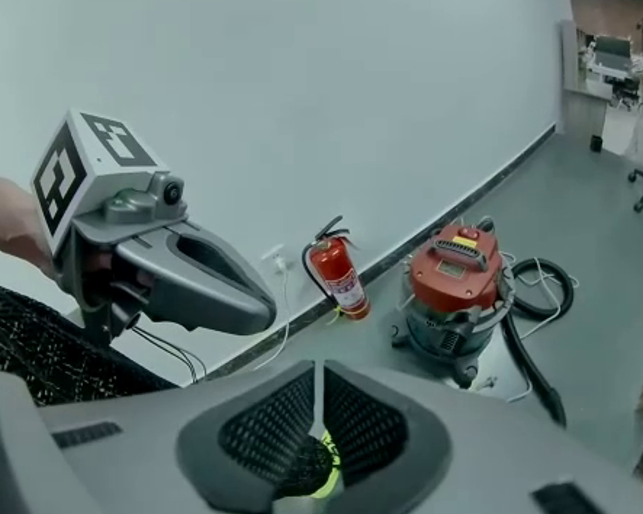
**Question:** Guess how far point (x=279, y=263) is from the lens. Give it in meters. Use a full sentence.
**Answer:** Point (x=279, y=263) appears at a camera distance of 0.759 meters.

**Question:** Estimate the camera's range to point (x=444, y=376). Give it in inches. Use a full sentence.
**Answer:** The estimated depth of point (x=444, y=376) from the camera is 25.9 inches.

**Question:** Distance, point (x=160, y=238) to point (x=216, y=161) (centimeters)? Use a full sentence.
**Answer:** Point (x=160, y=238) and point (x=216, y=161) are 50.5 centimeters apart.

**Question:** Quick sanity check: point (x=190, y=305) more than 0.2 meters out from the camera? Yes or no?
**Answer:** No.

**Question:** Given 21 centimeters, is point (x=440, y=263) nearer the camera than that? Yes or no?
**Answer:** No.

